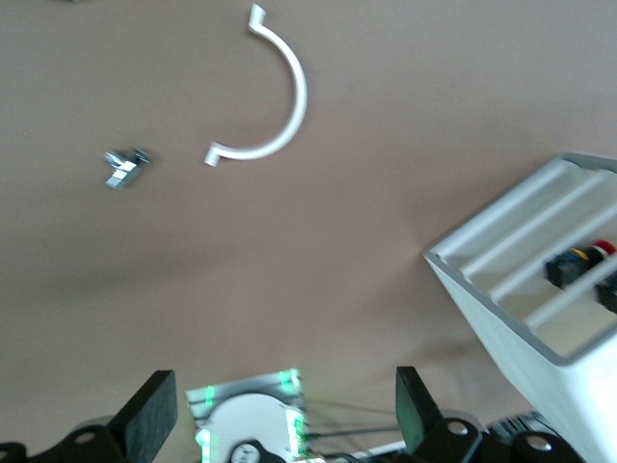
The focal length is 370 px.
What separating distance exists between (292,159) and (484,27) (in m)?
0.31

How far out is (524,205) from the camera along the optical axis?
598 mm

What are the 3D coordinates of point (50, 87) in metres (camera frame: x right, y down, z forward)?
(-0.304, -0.173, 0.431)

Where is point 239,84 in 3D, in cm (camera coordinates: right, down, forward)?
(-9.1, -19.0, 46.9)

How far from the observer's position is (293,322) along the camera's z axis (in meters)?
0.62

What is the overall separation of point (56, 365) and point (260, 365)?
31.3 cm

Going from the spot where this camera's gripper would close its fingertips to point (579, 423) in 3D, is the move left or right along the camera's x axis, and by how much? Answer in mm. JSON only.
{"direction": "right", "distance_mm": 305}

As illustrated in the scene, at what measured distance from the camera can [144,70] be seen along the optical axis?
443mm

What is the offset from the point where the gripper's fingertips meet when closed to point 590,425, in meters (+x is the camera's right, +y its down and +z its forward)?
(0.299, 0.134, 0.220)

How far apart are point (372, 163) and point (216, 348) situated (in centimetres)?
38.5

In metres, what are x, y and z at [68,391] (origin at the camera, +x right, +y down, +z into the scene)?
(-0.385, 0.247, 0.587)

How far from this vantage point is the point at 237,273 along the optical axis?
0.57m

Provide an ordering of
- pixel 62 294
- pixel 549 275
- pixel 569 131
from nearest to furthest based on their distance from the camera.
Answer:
pixel 549 275
pixel 62 294
pixel 569 131

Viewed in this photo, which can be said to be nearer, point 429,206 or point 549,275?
point 549,275

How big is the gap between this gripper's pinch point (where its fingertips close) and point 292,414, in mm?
573

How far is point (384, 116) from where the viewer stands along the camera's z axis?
1.703 feet

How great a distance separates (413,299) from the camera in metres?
0.65

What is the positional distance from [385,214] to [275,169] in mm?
184

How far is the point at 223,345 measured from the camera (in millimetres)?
611

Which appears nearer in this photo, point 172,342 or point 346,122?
point 346,122

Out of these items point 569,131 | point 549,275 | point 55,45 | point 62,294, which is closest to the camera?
point 55,45

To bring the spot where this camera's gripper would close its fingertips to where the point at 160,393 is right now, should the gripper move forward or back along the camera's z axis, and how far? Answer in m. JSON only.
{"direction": "back", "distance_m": 0.029}

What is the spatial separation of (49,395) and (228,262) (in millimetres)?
361

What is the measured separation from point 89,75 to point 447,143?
48.1 cm

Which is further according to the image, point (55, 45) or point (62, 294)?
point (62, 294)

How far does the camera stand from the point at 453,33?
1.621ft

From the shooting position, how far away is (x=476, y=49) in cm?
50.8
